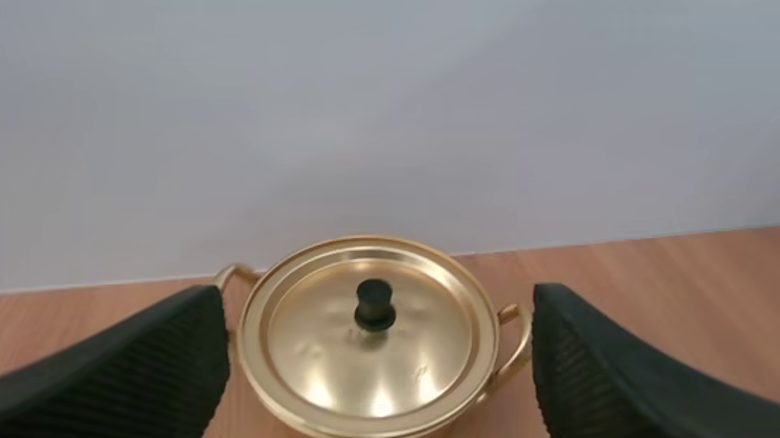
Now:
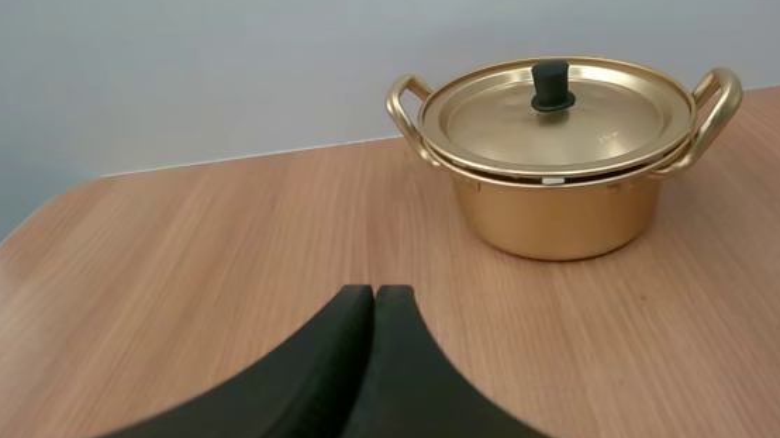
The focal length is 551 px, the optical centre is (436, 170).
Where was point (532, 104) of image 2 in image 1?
[355, 318]
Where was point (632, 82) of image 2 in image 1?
[451, 283]
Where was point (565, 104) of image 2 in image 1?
[385, 325]
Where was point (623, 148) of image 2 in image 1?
[430, 389]
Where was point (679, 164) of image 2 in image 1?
[478, 399]
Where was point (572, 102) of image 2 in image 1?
[392, 321]
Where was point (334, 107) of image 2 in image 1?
[149, 246]
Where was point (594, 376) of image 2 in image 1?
out of view
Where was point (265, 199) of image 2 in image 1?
hidden
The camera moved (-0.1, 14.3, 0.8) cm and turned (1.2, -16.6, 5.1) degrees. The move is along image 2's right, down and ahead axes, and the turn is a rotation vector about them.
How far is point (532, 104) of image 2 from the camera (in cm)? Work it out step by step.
Same point in image 1: (355, 318)
Lens distortion: small
With the camera's turn undone = (355, 318) rotated by (-1.2, 16.6, -5.1) degrees = (530, 330)
Parallax in y = 330 - 104 = 226 px
Pixels from centre = 330 - 170 = 160 px
Depth = (focal length × move down - pixels from centre × move ahead) / parallax = (551 × 14.3 - 160 × 0.8) / 226 = (7879.3 - 128) / 226 = 7751.3 / 226 = 34.3 cm
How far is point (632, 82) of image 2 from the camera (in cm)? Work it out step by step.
Same point in image 1: (451, 283)
Lens distortion: small
With the camera's turn undone = (451, 283) rotated by (-1.2, 16.6, -5.1) degrees = (628, 292)
Parallax in y = 292 - 82 = 210 px
Pixels from centre = 292 - 170 = 122 px
Depth = (focal length × move down - pixels from centre × move ahead) / parallax = (551 × 14.3 - 122 × 0.8) / 210 = (7879.3 - 97.6) / 210 = 7781.7 / 210 = 37.1 cm
